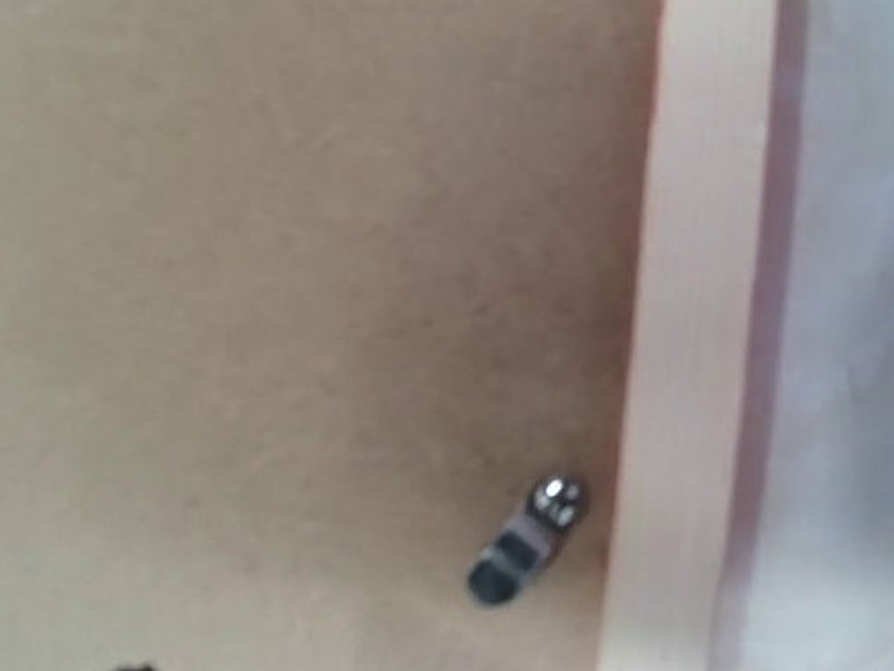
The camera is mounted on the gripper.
The distance from the clip at pixel (529, 539) to the board at pixel (306, 172) is 0.06 m.
End to end, the clip spans about 0.02 m.
